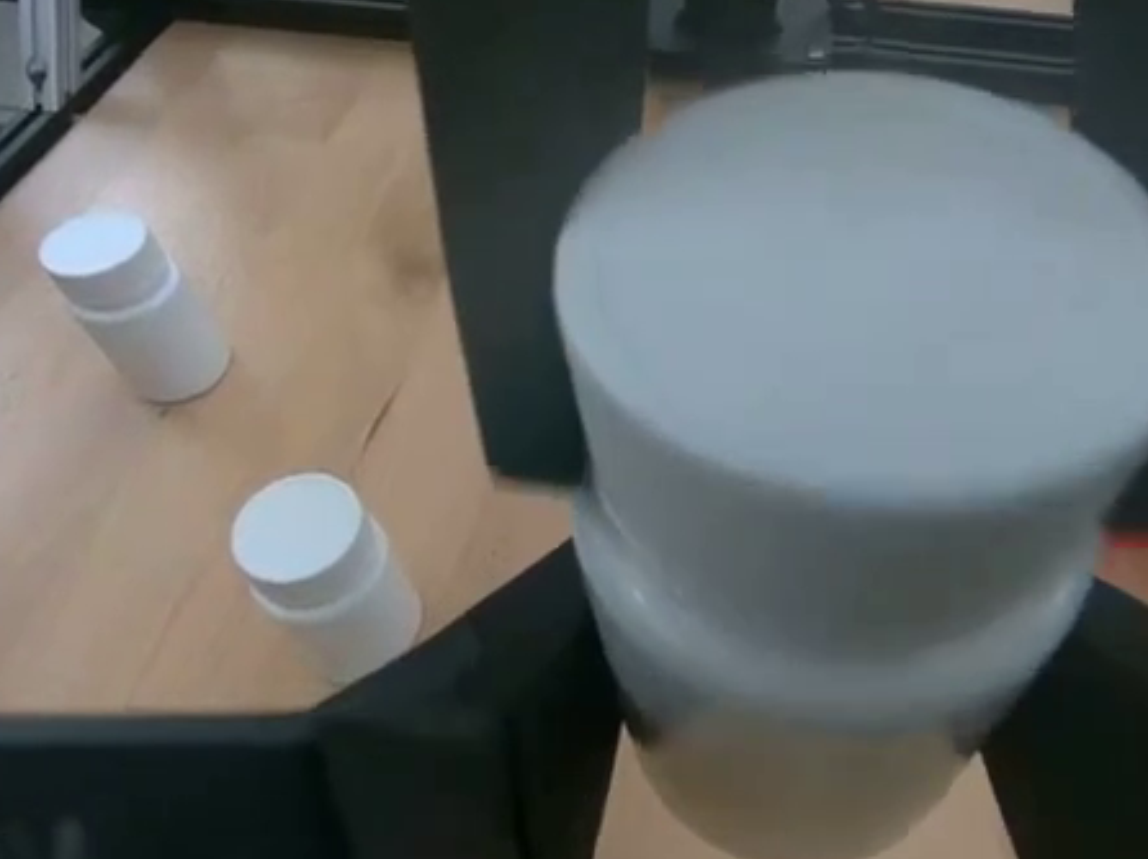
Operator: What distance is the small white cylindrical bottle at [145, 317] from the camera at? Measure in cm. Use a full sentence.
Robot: The camera sees the small white cylindrical bottle at [145, 317] at a depth of 31.5 cm.
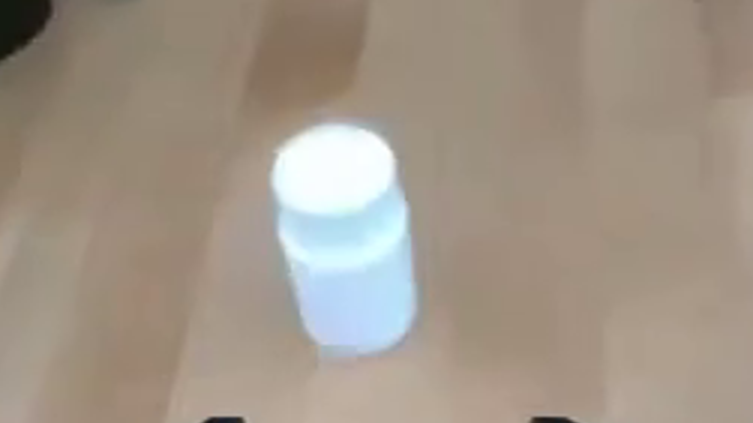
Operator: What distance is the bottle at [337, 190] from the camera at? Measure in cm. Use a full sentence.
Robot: The camera sees the bottle at [337, 190] at a depth of 27.0 cm.
